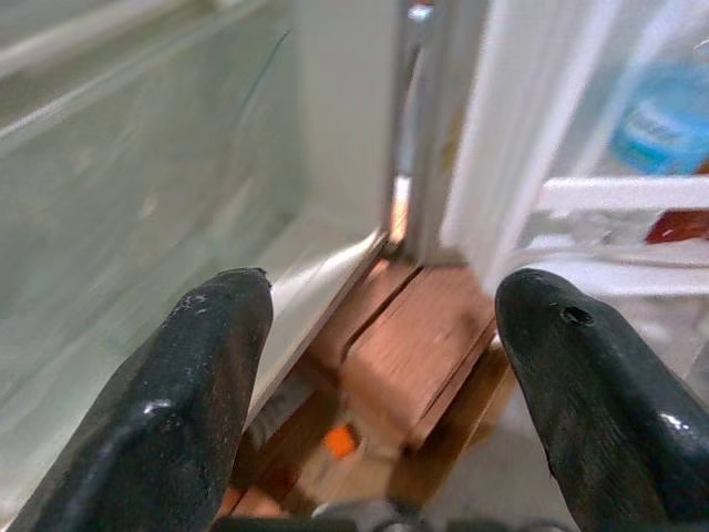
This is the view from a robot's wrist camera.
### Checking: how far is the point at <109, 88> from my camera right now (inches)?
9 in

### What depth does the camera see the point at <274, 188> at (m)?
0.42 m

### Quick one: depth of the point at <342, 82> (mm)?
342 mm

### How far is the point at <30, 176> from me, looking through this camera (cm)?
22 cm

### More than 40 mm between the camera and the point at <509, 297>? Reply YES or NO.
YES

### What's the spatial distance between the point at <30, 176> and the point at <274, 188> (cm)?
22 cm

